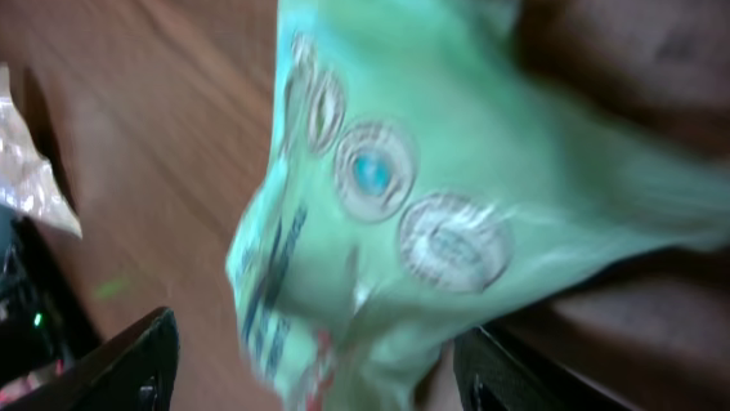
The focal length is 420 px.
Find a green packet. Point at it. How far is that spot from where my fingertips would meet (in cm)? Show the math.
Where the fingertips would meet: pixel (313, 330), depth: about 9.5 cm
Green packet: pixel (456, 193), depth: about 7.5 cm
Ahead = object depth - fingertip depth = 7.5 - 9.5 = -2.0 cm
Right of the fingertips: about 2.6 cm
Down from the fingertips: about -3.2 cm
Distance = sqrt(ahead^2 + right^2 + down^2) = sqrt((-2.0)^2 + 2.6^2 + (-3.2)^2) = 4.6 cm
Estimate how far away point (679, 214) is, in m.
0.065
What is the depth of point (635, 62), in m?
0.067
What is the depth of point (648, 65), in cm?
6.6
